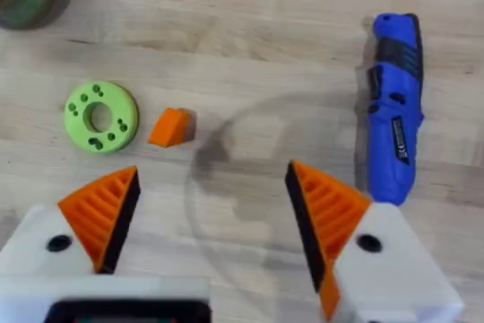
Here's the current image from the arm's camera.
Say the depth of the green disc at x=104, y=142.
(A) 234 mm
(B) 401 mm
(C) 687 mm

B

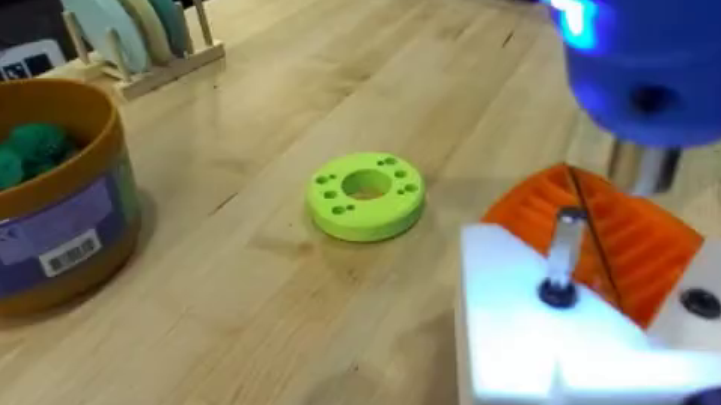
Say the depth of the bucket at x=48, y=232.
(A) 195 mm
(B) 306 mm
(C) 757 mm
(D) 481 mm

B

